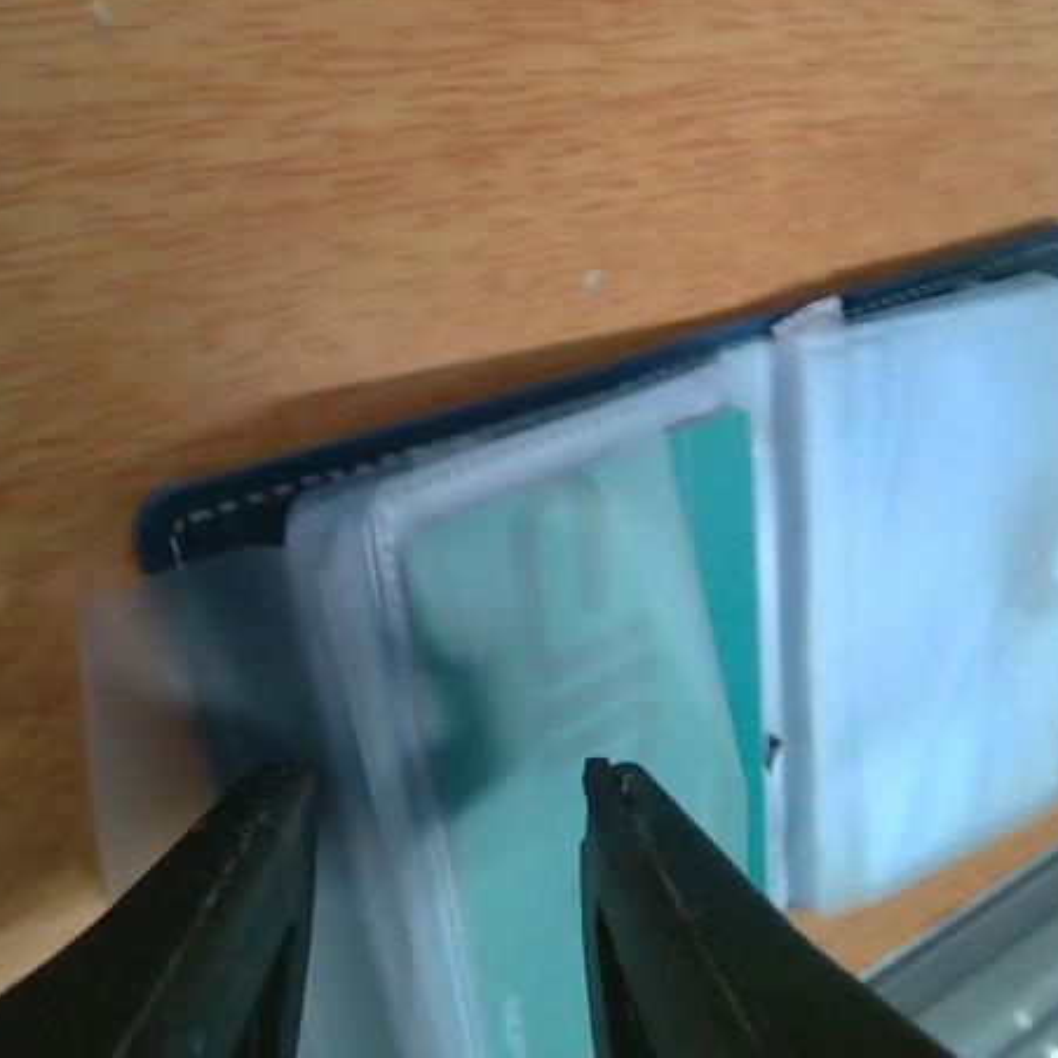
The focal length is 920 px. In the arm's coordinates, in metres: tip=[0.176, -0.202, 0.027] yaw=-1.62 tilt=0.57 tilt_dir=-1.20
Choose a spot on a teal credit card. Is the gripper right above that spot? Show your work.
Teal credit card: at (573, 641)
Where the gripper would land: (429, 794)
Error right in the picture ≈ 0.019 m
Error up in the picture ≈ 0.013 m
Picture right, in the arm's axes = (cos(yaw), sin(yaw)) = (cos(-1.62), sin(-1.62)) = (-0.049, -0.999)
Picture up, in the arm's axes = (-sin(yaw), cos(yaw)) = (0.999, -0.049)
Move = error right × picture right + error up × picture up = 0.019 × (-0.049, -0.999) + 0.013 × (0.999, -0.049) = (0.012, -0.020) m
Goal = tip + move = (0.176, -0.202) + (0.012, -0.020) = (0.188, -0.222) m
Distance to move = √(0.012² + (-0.020)²) = 0.023 m
Lined up (within 0.02 m)? 0.023 ≥ 0.02, so no
